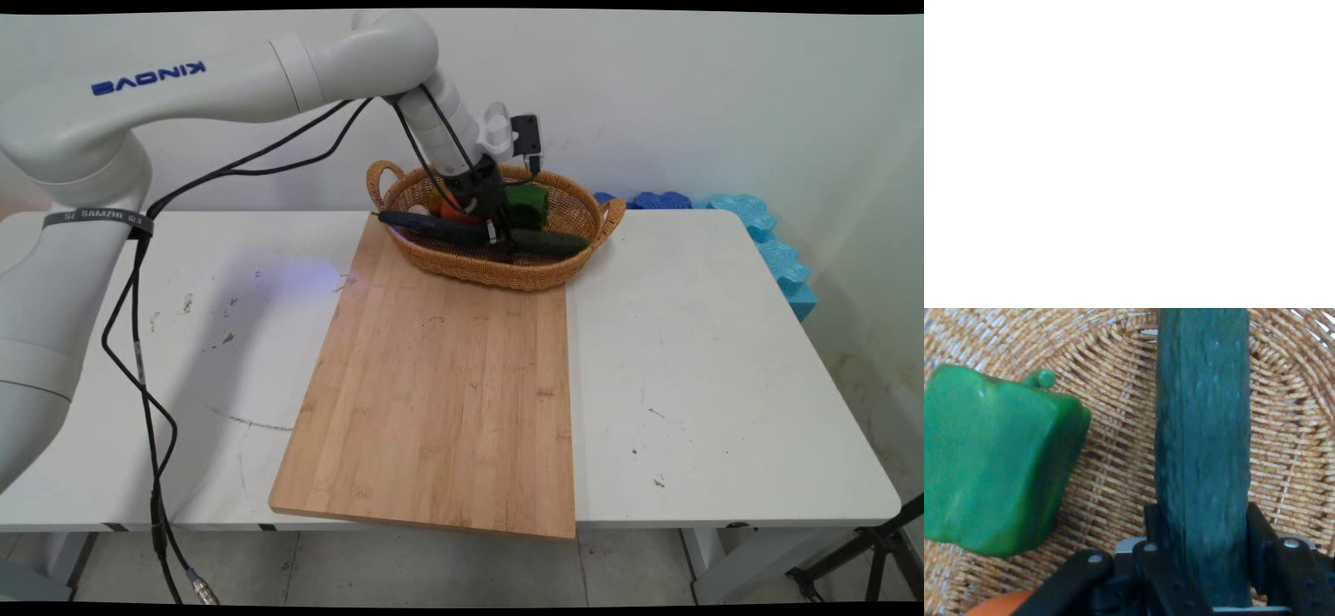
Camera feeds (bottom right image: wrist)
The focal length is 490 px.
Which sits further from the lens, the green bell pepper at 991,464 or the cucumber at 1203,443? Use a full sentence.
Looking at the cucumber at 1203,443 and the green bell pepper at 991,464, the one further back is the green bell pepper.
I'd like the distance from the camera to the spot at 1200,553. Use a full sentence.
Relative to the camera, the spot at 1200,553 sits at a depth of 16.6 centimetres.
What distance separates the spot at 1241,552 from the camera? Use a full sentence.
Looking through the camera, the spot at 1241,552 is about 16.8 centimetres away.
